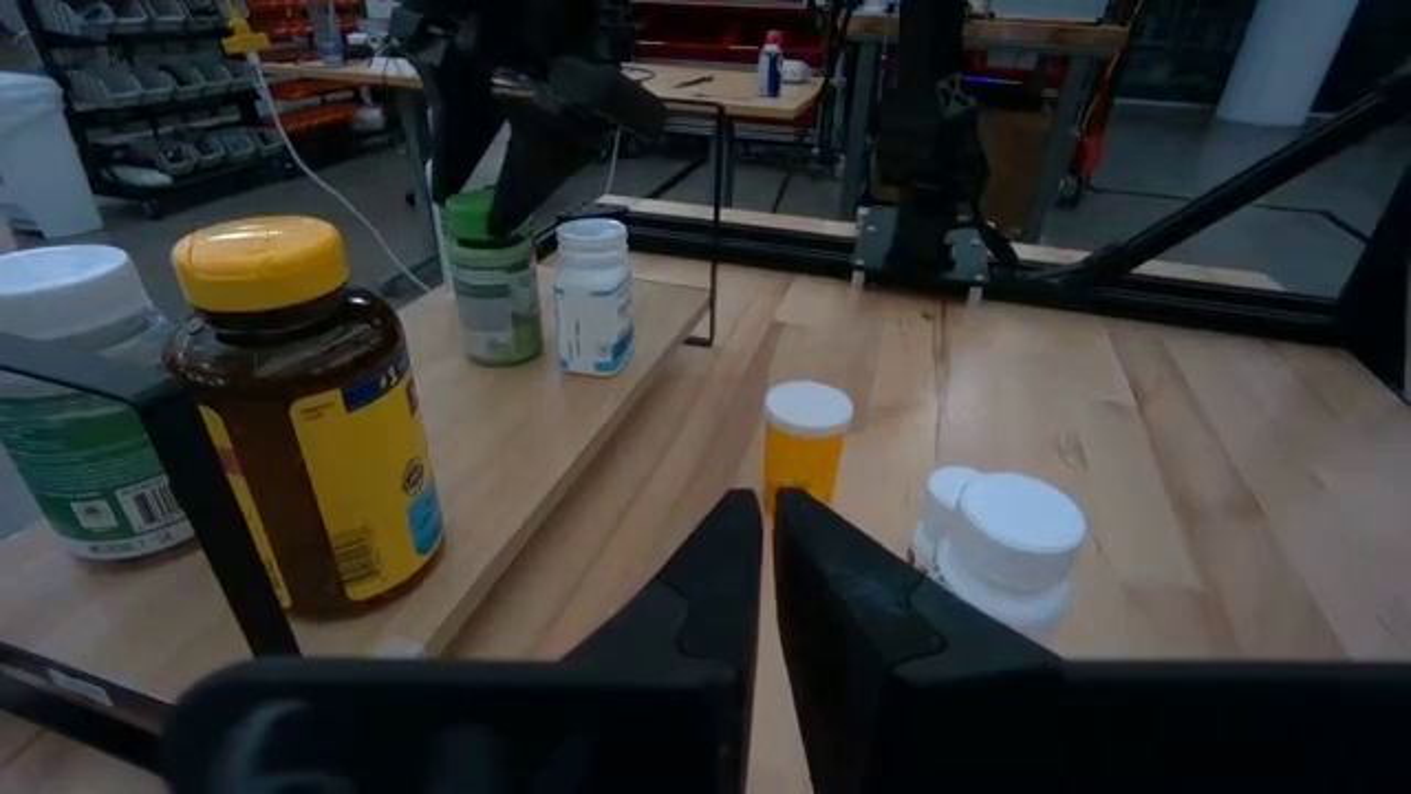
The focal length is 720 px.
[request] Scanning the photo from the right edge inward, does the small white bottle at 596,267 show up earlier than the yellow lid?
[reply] Yes
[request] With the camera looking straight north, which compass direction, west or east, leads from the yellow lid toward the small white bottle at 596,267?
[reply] East
